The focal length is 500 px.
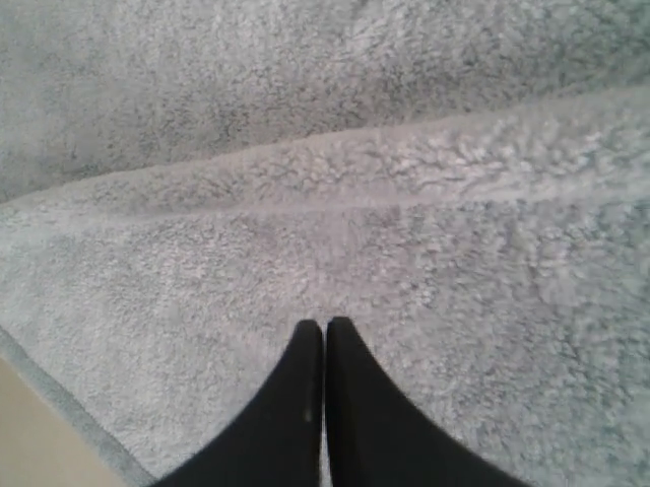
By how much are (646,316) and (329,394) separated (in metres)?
0.08

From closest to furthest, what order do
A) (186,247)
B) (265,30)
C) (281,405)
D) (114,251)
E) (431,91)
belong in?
(281,405), (431,91), (265,30), (186,247), (114,251)

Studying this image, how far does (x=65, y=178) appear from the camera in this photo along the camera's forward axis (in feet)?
0.83

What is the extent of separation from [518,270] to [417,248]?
0.095 feet

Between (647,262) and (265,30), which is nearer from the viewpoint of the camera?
(647,262)

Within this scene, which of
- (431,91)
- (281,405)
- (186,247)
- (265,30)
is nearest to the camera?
(281,405)

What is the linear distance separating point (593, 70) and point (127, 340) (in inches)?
8.68

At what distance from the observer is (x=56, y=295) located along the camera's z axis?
0.27 metres

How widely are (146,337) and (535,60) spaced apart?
0.644ft

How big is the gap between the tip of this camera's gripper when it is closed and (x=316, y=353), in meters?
0.02

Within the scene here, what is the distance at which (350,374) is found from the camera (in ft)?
0.29

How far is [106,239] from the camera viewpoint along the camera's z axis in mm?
242

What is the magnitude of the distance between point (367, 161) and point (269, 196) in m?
0.04

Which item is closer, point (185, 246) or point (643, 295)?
point (643, 295)

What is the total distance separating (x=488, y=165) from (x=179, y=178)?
0.11 metres

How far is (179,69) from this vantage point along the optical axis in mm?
197

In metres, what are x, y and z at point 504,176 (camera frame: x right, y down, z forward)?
(0.043, -0.011, 0.119)

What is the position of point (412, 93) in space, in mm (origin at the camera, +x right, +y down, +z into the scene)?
(26, -37, 145)

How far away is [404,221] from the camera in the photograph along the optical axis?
0.15 m

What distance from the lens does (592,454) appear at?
0.13 metres

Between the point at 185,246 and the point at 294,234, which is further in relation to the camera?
the point at 185,246

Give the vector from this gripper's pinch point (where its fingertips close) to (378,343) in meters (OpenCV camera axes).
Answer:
(0.018, 0.008, 0.043)

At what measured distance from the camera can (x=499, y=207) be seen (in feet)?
0.45

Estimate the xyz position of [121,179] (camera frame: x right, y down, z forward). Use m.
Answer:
(-0.081, -0.017, 0.202)

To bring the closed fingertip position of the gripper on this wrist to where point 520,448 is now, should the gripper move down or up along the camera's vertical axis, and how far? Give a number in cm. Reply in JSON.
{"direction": "down", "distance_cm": 3.2}

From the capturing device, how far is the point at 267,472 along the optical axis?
0.199 feet

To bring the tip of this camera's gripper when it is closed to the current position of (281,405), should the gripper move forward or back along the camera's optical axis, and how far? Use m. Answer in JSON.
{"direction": "back", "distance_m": 0.041}
